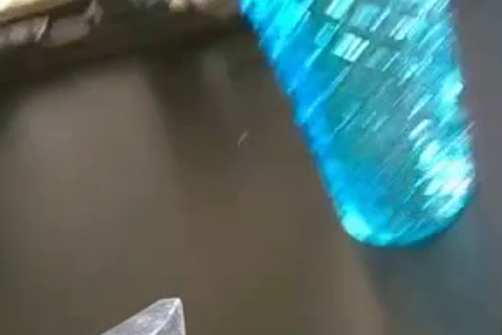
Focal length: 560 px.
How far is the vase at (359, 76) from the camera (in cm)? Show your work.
Actual size: about 5.6 cm
Edges: (281, 85), (458, 65)
Apparent size = sqrt((458 - 281)^2 + (85 - 65)^2) = 178 px
Distance = focal length * actual size / apparent size = 560 * 5.6 / 178 = 17.6 cm
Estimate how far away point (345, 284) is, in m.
0.21
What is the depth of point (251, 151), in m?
0.27
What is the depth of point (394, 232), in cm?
20.8
